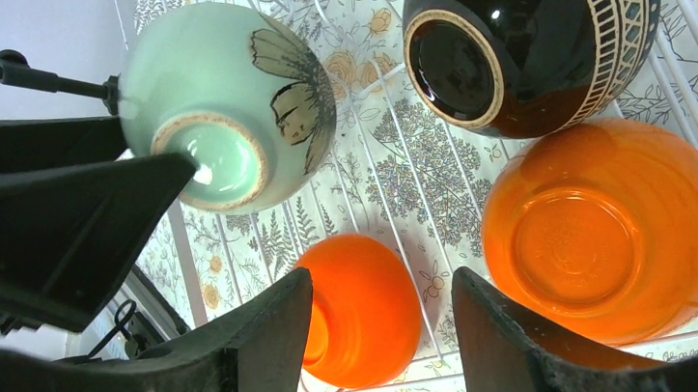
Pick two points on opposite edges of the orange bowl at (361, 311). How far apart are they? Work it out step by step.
True size ≈ 10.3 cm
Edge pixels: (355, 233), (365, 388)
Apparent size = √((365 - 355)² + (388 - 233)²) = 155 px
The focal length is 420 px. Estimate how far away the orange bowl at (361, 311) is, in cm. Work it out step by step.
Distance = focal length · true size / apparent size = 420 · 10.3 / 155 = 27.9 cm
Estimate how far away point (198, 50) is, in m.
0.195
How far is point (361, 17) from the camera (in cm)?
32.7
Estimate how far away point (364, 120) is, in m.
0.331
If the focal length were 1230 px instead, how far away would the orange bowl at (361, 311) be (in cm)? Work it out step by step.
Distance = focal length · true size / apparent size = 1230 · 10.3 / 155 = 81.7 cm
